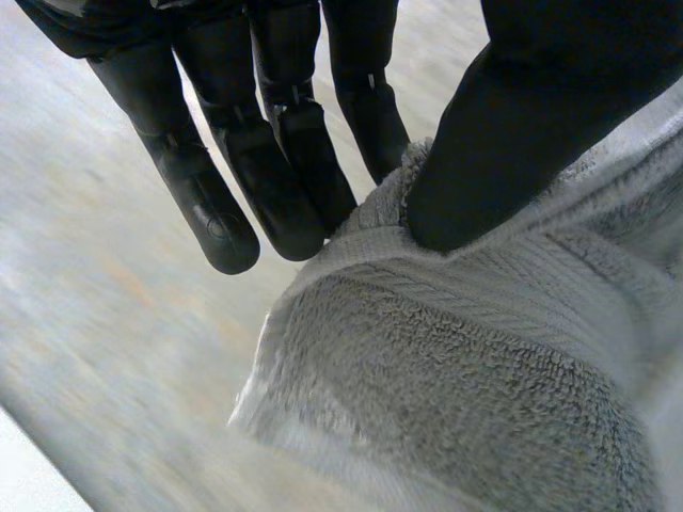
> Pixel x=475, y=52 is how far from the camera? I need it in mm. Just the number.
586
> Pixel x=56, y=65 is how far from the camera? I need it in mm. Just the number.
611
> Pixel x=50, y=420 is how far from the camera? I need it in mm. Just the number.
530
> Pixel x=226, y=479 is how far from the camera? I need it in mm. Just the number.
509
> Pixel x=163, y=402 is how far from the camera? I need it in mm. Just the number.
531
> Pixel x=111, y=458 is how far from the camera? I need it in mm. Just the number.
525
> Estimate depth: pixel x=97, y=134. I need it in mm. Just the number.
591
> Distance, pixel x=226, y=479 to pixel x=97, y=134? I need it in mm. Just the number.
499
